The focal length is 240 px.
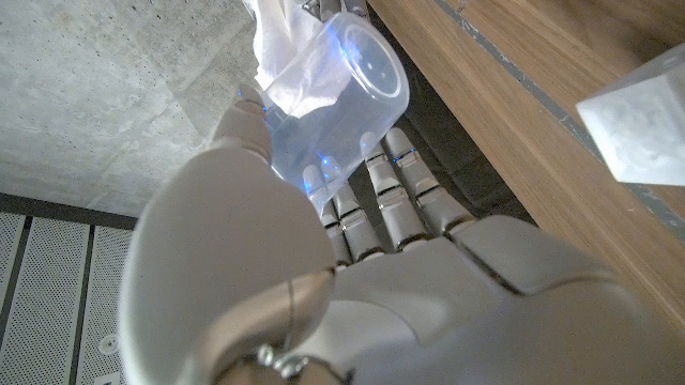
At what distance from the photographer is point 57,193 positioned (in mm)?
960

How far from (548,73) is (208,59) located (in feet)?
3.00

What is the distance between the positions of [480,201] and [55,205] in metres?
1.56

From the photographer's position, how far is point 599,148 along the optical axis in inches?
5.85

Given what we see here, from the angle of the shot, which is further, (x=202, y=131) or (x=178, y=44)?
(x=202, y=131)

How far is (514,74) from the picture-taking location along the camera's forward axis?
281 mm

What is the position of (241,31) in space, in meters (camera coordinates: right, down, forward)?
(-0.314, -0.502, 0.777)

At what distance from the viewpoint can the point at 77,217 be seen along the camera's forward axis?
1.04 meters

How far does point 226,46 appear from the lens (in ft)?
2.60

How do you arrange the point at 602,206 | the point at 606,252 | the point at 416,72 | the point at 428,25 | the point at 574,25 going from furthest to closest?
1. the point at 416,72
2. the point at 428,25
3. the point at 606,252
4. the point at 602,206
5. the point at 574,25

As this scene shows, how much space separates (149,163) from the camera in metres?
1.02

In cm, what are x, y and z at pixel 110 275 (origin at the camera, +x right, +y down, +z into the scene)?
(-100.7, 31.2, 105.9)

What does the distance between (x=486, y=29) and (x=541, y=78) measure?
9.1 centimetres

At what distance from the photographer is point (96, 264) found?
103.8 centimetres

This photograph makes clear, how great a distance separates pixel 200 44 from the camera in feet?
2.50

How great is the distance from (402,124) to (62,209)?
4.637 feet

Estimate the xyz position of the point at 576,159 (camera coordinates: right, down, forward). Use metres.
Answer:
(0.260, -0.039, 0.259)

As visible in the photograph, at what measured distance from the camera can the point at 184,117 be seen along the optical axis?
92.3cm

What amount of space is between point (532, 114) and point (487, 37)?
0.339 ft

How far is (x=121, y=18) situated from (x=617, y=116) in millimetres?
991

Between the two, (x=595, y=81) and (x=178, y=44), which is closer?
(x=595, y=81)

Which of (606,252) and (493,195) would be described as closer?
(606,252)

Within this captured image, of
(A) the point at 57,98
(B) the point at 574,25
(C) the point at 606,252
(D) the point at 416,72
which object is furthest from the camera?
(A) the point at 57,98
